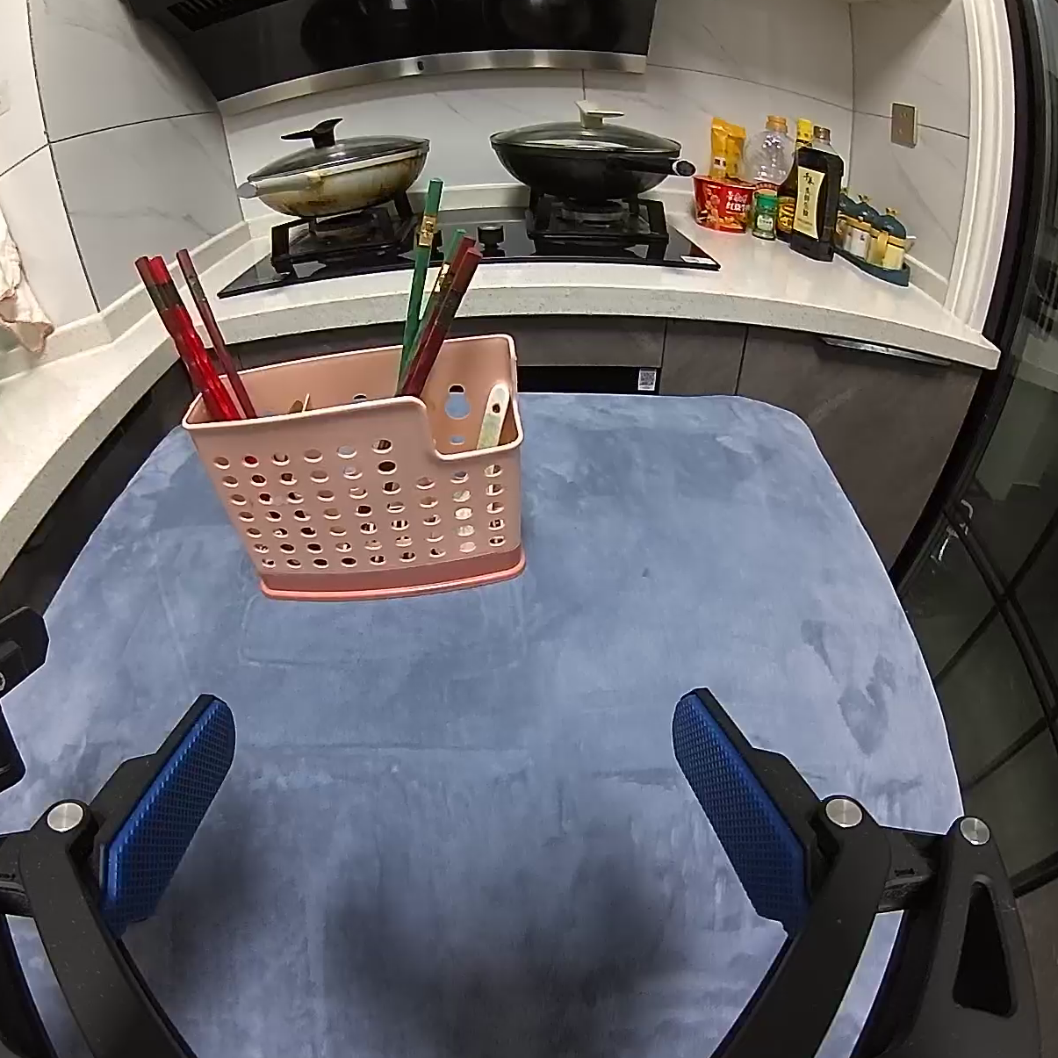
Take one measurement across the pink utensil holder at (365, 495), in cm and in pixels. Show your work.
True span ≈ 16.0 cm
Edges: (345, 353), (373, 598)
Span in pixels = √((373 - 345)² + (598 - 353)²) = 247 px
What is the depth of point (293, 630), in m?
0.351
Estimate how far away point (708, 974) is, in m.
0.179
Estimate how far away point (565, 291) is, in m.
0.609
